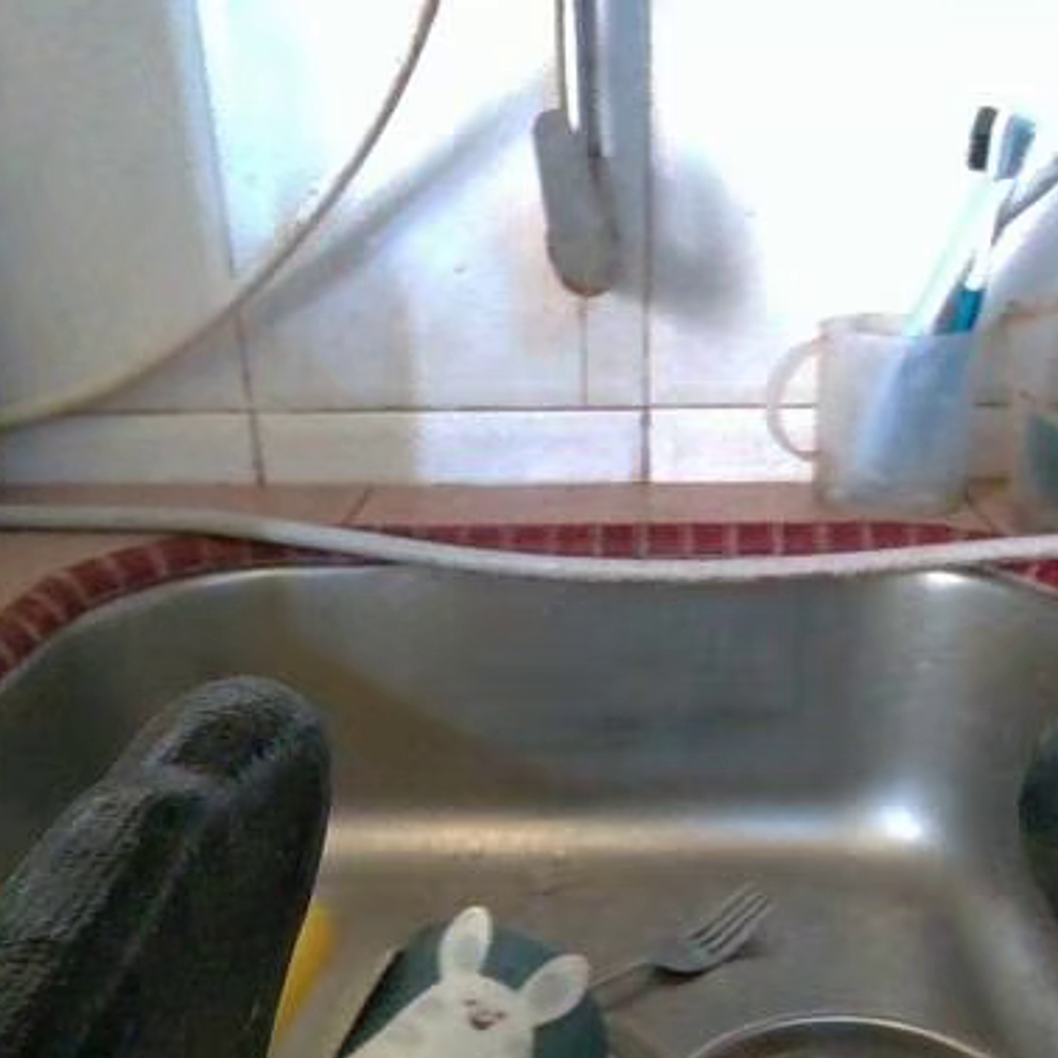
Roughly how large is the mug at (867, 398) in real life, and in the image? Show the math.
Physical size ~ 8.2 cm
Edges: (865, 506), (870, 313)
Size in the image = sqrt((870 - 865)**2 + (506 - 313)**2) = 193 px
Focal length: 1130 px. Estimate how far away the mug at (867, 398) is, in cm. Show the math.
Distance = focal length * physical size / size in the image = 1130 * 8.2 / 193 = 48.0 cm
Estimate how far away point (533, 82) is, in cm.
47.7
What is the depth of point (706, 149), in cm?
48.9
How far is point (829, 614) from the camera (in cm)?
47.2
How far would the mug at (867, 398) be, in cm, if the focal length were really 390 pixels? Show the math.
Distance = focal length * physical size / size in the image = 390 * 8.2 / 193 = 16.6 cm
